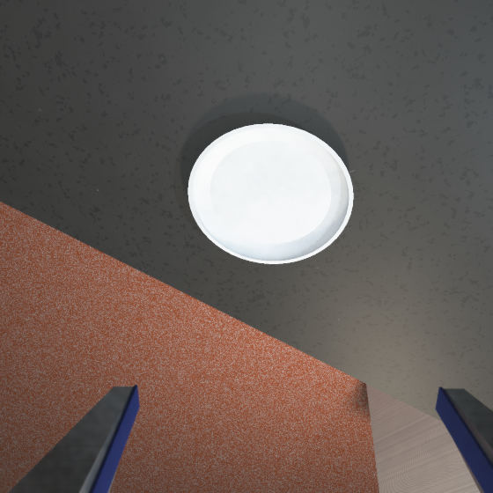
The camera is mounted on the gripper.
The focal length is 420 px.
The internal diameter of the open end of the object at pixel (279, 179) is 6.1 in.
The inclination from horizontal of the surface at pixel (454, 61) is 0 degrees.
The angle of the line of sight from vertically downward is 40 degrees.
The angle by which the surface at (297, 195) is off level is 0 degrees.
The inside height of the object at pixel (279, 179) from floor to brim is 0.4 in.
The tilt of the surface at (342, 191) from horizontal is 30 degrees.
